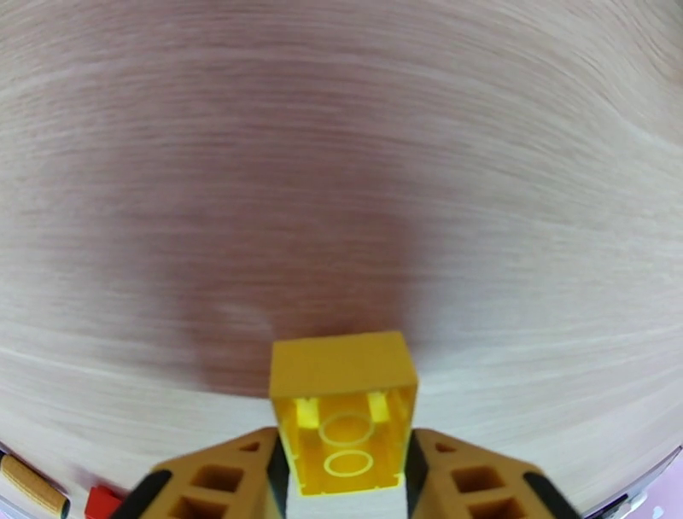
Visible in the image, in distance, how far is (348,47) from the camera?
0.062 metres

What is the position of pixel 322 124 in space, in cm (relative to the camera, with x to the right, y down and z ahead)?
(-0.4, -2.9, 6.9)

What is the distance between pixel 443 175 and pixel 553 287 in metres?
0.053

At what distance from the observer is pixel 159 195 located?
70 millimetres

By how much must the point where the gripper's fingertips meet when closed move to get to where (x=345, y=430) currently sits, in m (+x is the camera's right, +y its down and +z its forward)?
(-0.002, -0.008, -0.008)

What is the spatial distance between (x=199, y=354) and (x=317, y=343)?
3.4cm

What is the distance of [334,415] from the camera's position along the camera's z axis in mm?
80

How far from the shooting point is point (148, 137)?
6.4 cm

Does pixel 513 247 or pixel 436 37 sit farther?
pixel 513 247

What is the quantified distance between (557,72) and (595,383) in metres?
0.133

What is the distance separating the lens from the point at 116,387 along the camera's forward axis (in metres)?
0.093

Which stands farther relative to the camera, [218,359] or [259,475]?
[218,359]

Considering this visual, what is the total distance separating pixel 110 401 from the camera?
0.315 feet

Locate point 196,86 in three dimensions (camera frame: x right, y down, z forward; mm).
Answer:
(-30, -37, 61)

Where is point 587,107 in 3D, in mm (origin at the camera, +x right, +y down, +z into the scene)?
(66, -43, 71)

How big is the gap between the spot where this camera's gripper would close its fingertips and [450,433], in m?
0.050

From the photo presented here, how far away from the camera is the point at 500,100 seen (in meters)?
0.069

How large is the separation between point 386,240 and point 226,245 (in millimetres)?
36

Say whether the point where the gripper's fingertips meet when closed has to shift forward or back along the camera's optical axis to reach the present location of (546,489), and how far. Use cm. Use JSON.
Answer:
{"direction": "back", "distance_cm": 3.7}

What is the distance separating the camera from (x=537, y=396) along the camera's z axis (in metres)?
0.119

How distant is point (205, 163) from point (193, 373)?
0.059 meters

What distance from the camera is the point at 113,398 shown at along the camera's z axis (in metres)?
0.095

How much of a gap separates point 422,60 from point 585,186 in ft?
0.191

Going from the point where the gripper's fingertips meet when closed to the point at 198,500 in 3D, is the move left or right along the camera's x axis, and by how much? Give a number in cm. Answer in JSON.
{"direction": "left", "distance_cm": 3.1}
